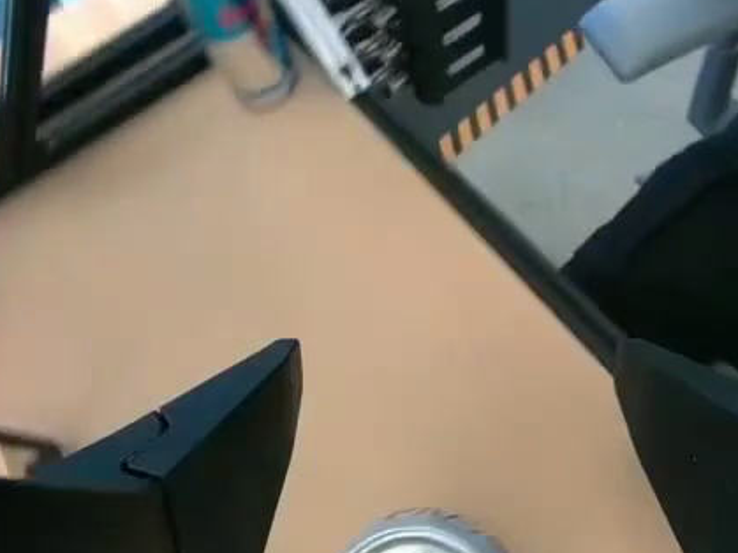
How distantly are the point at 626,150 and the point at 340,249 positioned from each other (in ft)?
2.548

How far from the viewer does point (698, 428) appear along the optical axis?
0.258 feet

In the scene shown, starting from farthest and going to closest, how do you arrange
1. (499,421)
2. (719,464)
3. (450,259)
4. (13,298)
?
(13,298) → (450,259) → (499,421) → (719,464)

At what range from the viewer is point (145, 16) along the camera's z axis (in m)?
0.430

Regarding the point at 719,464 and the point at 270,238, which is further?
the point at 270,238

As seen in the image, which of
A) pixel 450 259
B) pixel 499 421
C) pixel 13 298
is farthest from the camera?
pixel 13 298

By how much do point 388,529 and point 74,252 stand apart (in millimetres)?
299

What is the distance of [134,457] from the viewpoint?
0.064m

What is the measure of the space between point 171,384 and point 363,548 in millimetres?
185

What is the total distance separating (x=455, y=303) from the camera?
0.309 meters

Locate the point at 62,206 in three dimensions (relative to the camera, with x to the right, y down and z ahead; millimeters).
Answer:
(-209, -48, 402)

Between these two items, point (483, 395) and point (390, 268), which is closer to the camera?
point (483, 395)

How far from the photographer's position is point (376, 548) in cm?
17.6

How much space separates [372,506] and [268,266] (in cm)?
14.9

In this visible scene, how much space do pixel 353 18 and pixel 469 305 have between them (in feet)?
0.783

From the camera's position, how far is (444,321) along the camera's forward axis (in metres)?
0.306

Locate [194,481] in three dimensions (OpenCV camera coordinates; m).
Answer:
(-0.020, 0.023, 0.067)

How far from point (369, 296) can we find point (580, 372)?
11.9 cm

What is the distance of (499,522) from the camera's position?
0.259m

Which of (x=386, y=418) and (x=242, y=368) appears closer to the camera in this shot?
(x=242, y=368)

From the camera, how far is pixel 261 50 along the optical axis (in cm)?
36.9

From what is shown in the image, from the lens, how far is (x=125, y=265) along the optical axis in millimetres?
369

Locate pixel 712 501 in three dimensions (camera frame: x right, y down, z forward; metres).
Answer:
(0.048, 0.031, 0.076)
